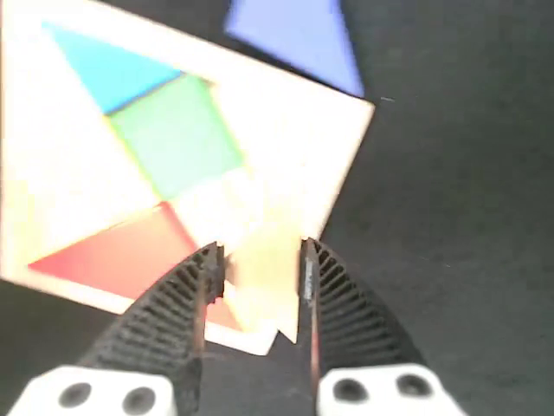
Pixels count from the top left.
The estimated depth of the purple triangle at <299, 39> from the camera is 5.0 inches.
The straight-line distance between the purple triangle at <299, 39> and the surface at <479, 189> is 3.5 inches.
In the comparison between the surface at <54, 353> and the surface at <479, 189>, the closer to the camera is the surface at <479, 189>.
